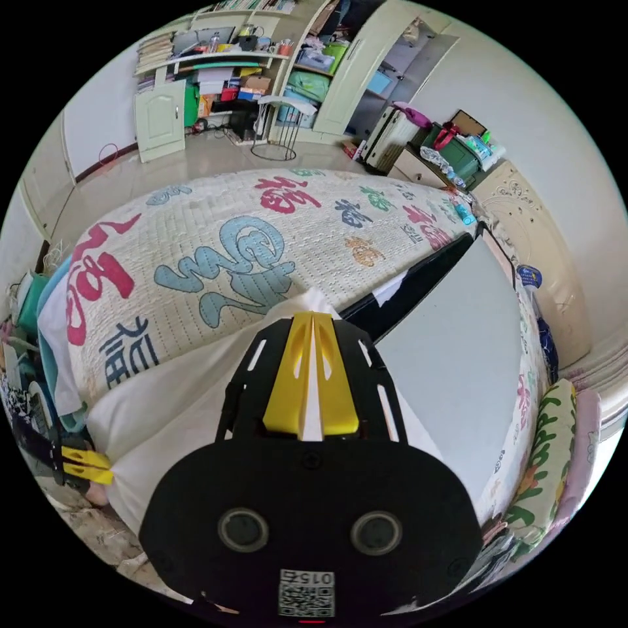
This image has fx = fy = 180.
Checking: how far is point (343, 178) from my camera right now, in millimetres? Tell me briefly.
The camera sees point (343, 178) at a depth of 460 millimetres.
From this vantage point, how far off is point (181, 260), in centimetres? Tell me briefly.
Point (181, 260) has a depth from the camera of 22.2 centimetres.
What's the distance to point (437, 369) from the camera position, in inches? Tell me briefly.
In camera coordinates, point (437, 369) has a depth of 10.8 inches.
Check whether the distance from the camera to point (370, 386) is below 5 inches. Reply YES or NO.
YES
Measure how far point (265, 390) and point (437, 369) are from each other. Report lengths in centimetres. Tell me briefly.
The real-world distance between point (265, 390) and point (437, 369) is approximately 31.7 centimetres.
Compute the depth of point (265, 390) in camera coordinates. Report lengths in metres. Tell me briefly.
Relative to the camera, point (265, 390) sits at a depth of 0.071 metres.
